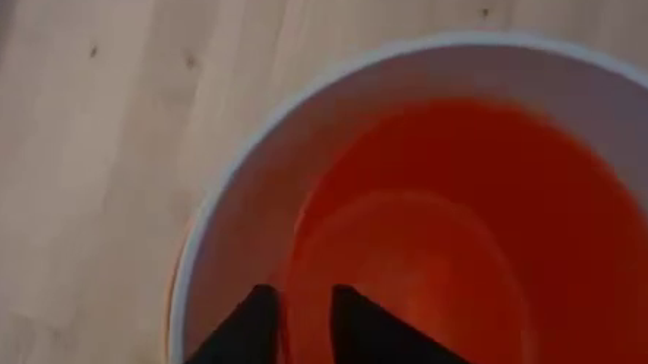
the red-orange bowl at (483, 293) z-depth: 6.5in
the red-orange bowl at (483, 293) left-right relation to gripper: right
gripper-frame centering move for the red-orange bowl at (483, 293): 2.6in right, then 0.9in down
